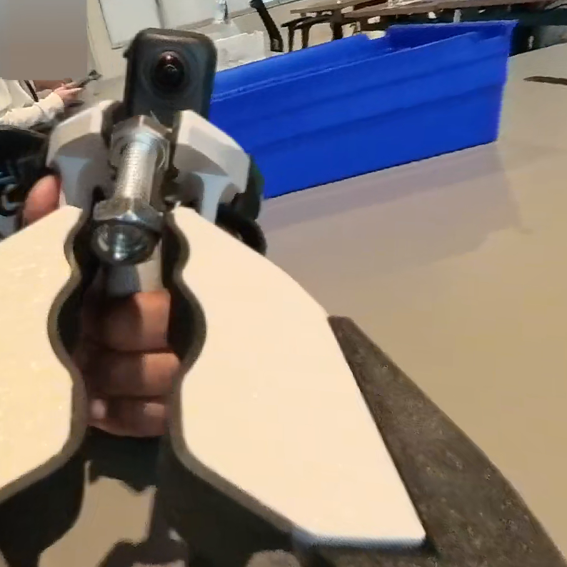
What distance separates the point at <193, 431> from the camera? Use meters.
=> 0.073 m
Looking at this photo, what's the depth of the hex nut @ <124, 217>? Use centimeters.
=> 13.1 cm
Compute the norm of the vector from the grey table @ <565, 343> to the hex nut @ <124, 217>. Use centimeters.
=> 23.7 cm
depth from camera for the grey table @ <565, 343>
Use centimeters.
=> 30.5 cm
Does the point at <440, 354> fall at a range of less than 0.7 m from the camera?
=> yes
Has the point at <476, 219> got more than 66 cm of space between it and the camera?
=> no
